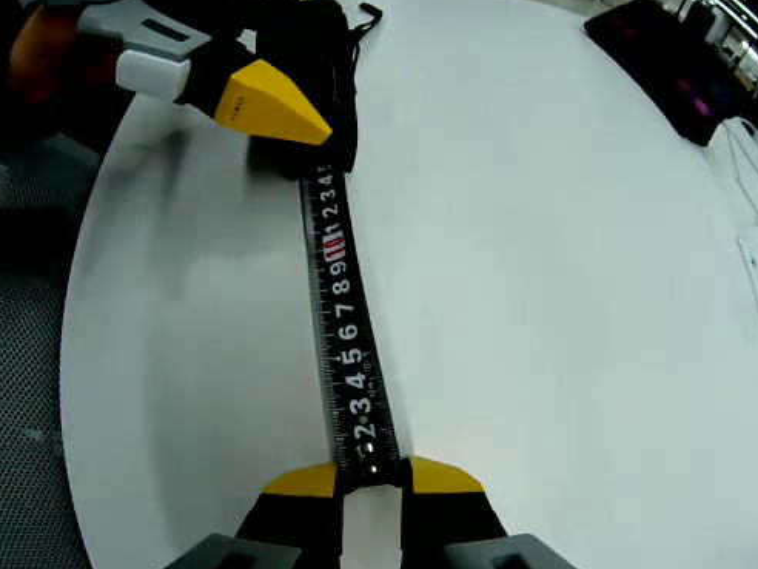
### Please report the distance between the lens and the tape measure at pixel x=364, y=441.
~11.2 centimeters

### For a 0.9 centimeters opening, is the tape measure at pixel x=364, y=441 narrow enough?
no

